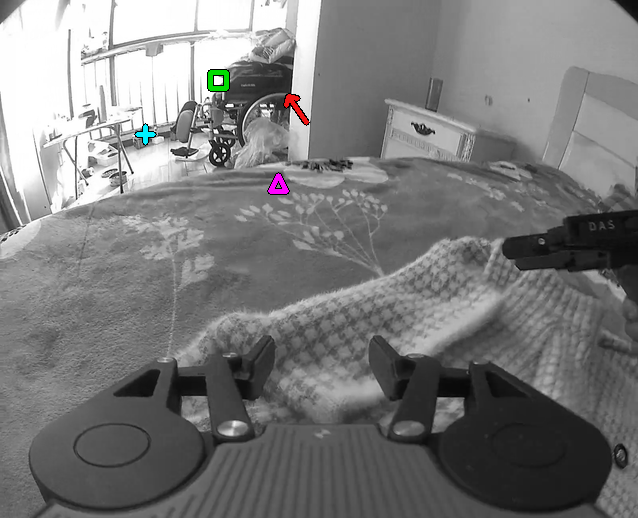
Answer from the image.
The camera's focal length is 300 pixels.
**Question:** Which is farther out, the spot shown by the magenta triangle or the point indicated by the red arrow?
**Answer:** The point indicated by the red arrow

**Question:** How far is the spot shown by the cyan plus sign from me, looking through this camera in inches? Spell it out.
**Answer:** Eighty-nine inches

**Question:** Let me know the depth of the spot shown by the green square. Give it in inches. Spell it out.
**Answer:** Sixty-three inches

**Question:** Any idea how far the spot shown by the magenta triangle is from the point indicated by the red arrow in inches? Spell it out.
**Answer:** Fifty-four inches

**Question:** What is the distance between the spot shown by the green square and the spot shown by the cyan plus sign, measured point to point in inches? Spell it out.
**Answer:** Forty-seven inches

